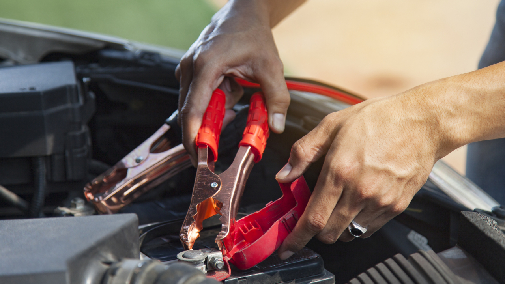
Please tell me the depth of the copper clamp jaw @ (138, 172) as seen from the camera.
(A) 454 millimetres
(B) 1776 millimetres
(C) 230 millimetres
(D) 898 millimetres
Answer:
(A)
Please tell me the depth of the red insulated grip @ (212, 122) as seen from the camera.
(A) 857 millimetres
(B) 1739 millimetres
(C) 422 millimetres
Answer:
(C)
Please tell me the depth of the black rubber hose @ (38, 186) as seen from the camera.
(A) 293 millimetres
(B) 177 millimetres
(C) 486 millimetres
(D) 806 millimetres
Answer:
(C)
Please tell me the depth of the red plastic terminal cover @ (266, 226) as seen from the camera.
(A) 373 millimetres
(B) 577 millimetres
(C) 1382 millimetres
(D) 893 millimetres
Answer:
(A)
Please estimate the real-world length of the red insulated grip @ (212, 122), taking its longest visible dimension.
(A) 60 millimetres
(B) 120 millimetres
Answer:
(A)
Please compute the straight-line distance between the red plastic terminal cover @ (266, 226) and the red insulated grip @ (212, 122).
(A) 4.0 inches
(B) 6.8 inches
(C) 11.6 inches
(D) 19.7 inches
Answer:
(A)
